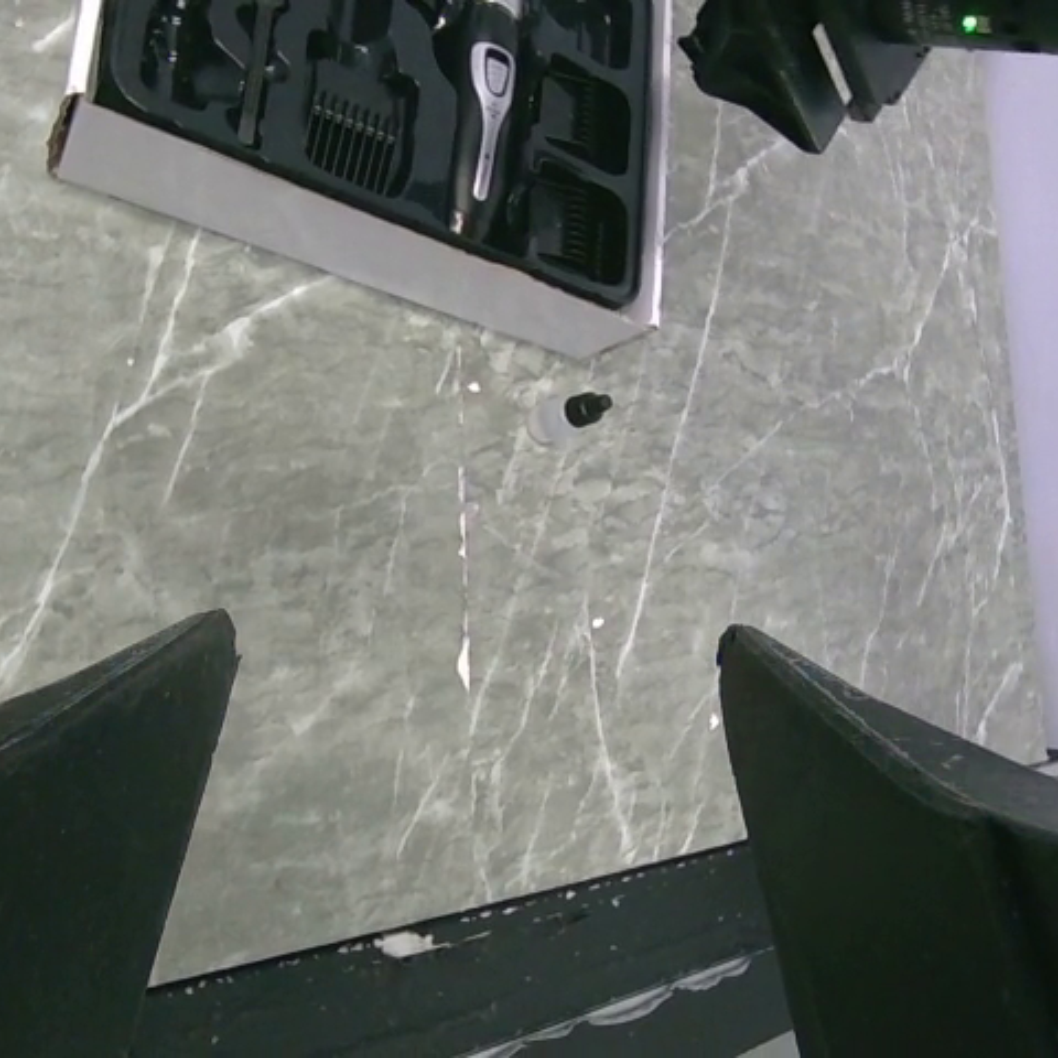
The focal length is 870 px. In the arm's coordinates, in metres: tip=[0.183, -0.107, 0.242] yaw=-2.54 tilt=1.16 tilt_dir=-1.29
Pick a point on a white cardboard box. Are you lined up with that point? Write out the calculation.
White cardboard box: at (106, 153)
Spot straight below the gripper: (143, 656)
Error right in the picture ≈ -0.037 m
Error up in the picture ≈ 0.184 m
Picture right, in the arm's axes = (cos(yaw), sin(yaw)) = (cos(-2.54), sin(-2.54)) = (-0.824, -0.566)
Picture up, in the arm's axes = (-sin(yaw), cos(yaw)) = (0.566, -0.824)
Move = error right × picture right + error up × picture up = -0.037 × (-0.824, -0.566) + 0.184 × (0.566, -0.824) = (0.135, -0.131) m
New position = tip + move = (0.183, -0.107) + (0.135, -0.131) = (0.318, -0.238) m
Distance to move = √(0.135² + (-0.131)²) = 0.188 m
Lined up (within 0.02 m)? 0.188 ≥ 0.02, so no
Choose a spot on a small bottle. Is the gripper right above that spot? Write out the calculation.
Small bottle: at (552, 424)
Spot straight below the gripper: (143, 656)
Error right in the picture ≈ 0.191 m
Error up in the picture ≈ 0.126 m
Picture right, in the arm's axes = (cos(yaw), sin(yaw)) = (cos(-2.54), sin(-2.54)) = (-0.824, -0.566)
Picture up, in the arm's axes = (-sin(yaw), cos(yaw)) = (0.566, -0.824)
Move = error right × picture right + error up × picture up = 0.191 × (-0.824, -0.566) + 0.126 × (0.566, -0.824) = (-0.086, -0.212) m
New position = tip + move = (0.183, -0.107) + (-0.086, -0.212) = (0.097, -0.319) m
Distance to move = √((-0.086)² + (-0.212)²) = 0.229 m
Lined up (within 0.02 m)? 0.229 ≥ 0.02, so no
